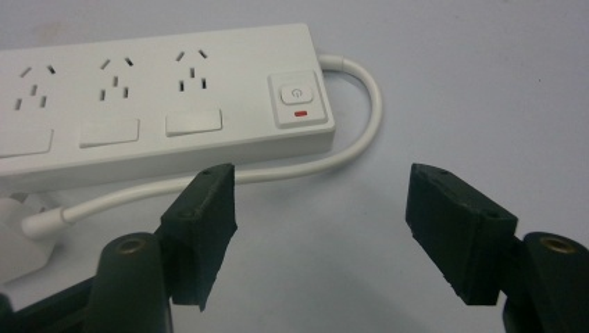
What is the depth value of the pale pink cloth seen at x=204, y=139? I can't find the pale pink cloth in this picture.
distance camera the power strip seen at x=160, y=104 Depth: 17.0 cm.
